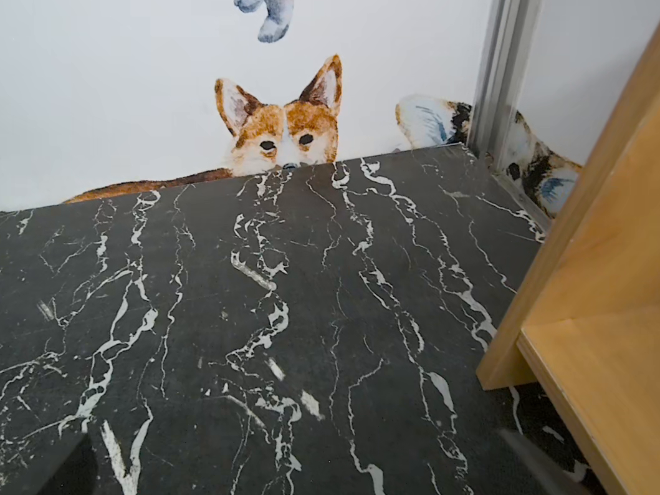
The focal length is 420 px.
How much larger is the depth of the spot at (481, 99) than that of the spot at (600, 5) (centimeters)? 14.1
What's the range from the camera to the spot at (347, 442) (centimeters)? 26.6
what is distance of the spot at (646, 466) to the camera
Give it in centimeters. 18.7
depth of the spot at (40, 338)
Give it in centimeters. 32.1
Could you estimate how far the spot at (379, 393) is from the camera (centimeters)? 28.9
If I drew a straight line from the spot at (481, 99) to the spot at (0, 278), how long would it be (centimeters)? 54.7
